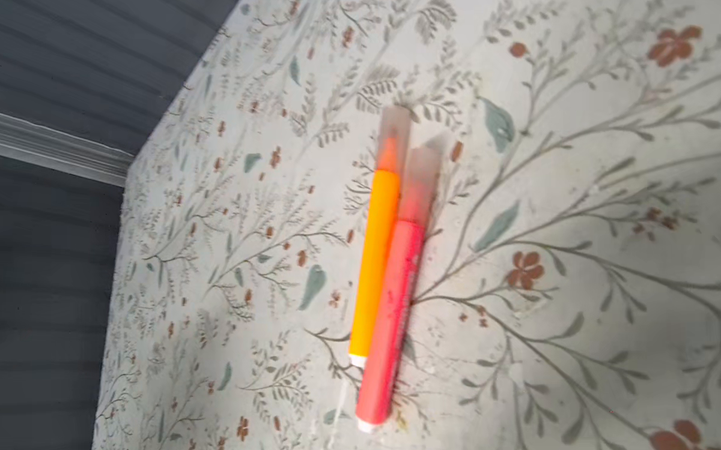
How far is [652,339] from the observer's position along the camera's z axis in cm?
12.0

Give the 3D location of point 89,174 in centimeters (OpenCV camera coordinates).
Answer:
(-48.9, -8.3, 79.2)

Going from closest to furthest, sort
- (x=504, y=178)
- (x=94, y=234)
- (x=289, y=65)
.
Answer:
1. (x=504, y=178)
2. (x=289, y=65)
3. (x=94, y=234)

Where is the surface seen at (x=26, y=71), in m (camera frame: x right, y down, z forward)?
(-0.477, -0.205, 0.641)

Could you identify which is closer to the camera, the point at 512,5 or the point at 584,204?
the point at 584,204

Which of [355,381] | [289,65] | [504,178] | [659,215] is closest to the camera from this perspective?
[659,215]

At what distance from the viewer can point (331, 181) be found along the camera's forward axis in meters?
0.28

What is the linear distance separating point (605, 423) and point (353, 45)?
0.26 metres

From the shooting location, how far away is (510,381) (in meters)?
0.15

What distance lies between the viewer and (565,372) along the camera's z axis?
0.14 meters

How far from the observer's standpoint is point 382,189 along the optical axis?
21.8 cm

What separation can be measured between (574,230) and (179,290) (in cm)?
42.2

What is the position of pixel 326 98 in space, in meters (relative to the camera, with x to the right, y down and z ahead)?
(-0.024, -0.086, 0.306)

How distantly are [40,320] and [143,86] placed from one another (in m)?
0.38

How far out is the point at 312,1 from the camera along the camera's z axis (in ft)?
1.16

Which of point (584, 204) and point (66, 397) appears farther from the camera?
point (66, 397)

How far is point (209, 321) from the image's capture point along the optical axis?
1.261 ft

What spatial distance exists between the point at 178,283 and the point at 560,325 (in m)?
0.42

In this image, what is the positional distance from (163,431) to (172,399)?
0.113ft

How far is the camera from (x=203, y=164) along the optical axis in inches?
18.87

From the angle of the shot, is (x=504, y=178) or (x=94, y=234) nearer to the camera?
(x=504, y=178)

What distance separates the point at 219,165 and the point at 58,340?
18.20 inches

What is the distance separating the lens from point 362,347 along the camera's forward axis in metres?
0.20
